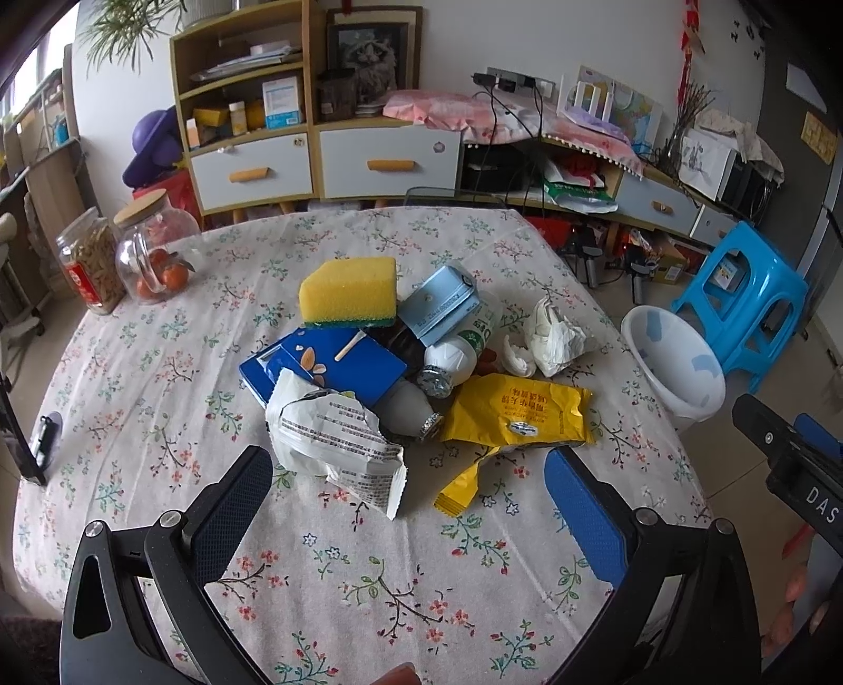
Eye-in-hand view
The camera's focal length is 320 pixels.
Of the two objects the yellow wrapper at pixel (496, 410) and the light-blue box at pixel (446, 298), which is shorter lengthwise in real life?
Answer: The light-blue box.
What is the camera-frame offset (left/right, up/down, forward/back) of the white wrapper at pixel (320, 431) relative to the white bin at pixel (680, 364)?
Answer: 463 millimeters to the left, 30 millimeters down, 190 millimeters back.
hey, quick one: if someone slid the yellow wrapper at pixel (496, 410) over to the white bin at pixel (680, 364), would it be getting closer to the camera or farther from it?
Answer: Farther.
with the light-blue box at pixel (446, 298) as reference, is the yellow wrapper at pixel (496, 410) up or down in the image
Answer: Down.
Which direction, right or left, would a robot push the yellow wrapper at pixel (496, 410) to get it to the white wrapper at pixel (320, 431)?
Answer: Left.
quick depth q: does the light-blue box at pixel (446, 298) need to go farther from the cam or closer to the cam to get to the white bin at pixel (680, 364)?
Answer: Farther.
